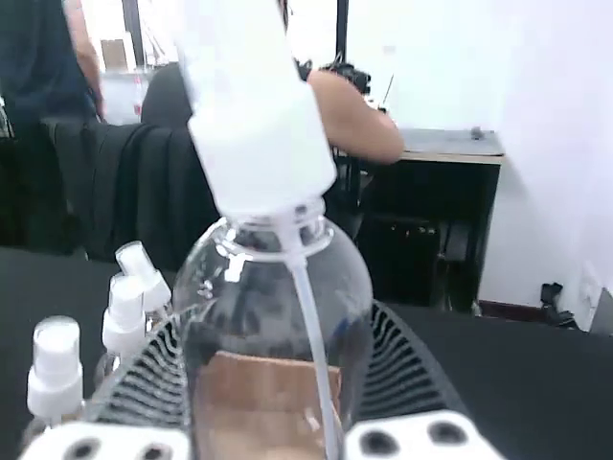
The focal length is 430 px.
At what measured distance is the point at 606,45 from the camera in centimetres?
115.3

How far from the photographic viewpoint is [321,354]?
99 mm

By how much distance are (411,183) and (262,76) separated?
5.082 ft

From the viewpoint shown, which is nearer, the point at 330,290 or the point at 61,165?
the point at 330,290

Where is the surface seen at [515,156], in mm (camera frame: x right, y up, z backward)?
(700, 221, -1423)

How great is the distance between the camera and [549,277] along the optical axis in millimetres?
1435

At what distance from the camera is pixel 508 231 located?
1481 mm

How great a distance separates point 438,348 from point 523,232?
122.8cm

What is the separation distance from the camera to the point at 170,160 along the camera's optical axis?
65.4cm

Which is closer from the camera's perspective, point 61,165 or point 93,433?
point 93,433

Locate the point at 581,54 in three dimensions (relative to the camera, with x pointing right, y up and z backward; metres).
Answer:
(0.790, 0.479, -1.222)

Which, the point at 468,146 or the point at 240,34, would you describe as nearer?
the point at 240,34

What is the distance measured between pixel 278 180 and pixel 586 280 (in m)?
1.384

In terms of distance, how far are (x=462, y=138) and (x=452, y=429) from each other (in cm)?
156.7

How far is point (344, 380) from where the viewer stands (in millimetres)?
103

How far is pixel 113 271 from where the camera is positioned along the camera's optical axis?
53.5 centimetres

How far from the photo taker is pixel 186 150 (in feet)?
2.118

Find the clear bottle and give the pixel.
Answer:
(273, 306)
